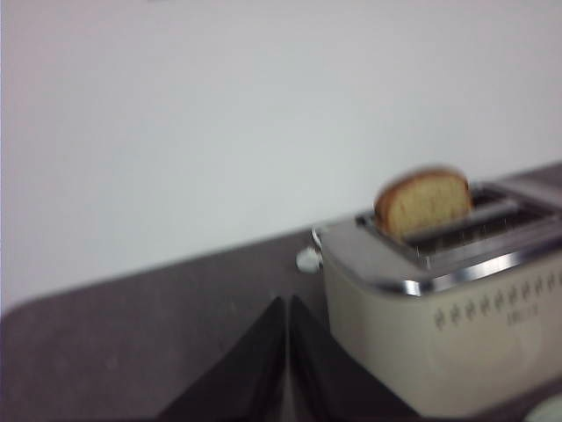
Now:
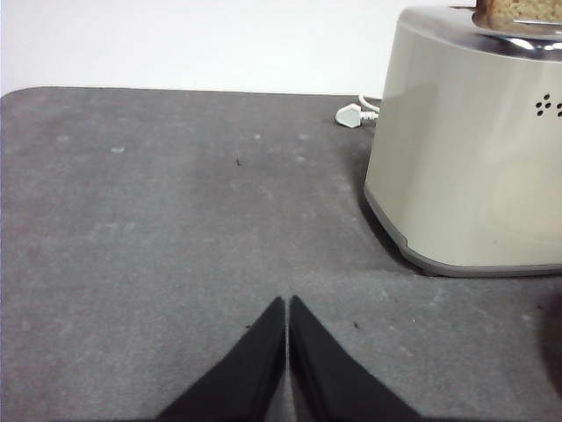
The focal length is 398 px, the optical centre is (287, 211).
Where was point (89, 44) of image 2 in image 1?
[67, 254]
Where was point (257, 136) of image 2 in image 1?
[233, 308]
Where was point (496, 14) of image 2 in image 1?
[392, 225]
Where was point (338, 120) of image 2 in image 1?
[300, 269]
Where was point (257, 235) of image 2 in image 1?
out of view
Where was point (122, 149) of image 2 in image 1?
[116, 364]
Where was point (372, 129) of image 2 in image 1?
hidden
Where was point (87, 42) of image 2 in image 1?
[65, 253]
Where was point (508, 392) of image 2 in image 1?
out of view
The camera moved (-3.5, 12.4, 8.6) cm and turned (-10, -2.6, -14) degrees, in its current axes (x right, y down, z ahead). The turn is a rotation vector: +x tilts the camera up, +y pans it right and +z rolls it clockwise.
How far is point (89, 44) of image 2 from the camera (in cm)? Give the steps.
Same point in image 1: (67, 254)
Lens distortion: small
Without the rotation = (67, 254) rotated by (10, 2.6, 14) degrees = (93, 133)
Parallax in y = 133 - 44 = 89 px
Pixels from centre = 133 - 211 = -78 px
Depth = (focal length · move down - pixels from centre · move ahead) / parallax = (398 · 12.4 - (-78) · 8.6) / 89 = (4935.2 - (-670.8)) / 89 = 5606 / 89 = 63.0 cm
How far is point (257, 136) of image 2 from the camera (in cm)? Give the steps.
Same point in image 1: (233, 308)
Lens distortion: small
Without the rotation = (233, 308) rotated by (10, 2.6, 14) degrees = (239, 224)
Parallax in y = 224 - 136 = 88 px
Pixels from centre = 224 - 211 = 13 px
Depth = (focal length · move down - pixels from centre · move ahead) / parallax = (398 · 12.4 - 13 · 8.6) / 88 = (4935.2 - 111.8) / 88 = 4823.4 / 88 = 54.8 cm
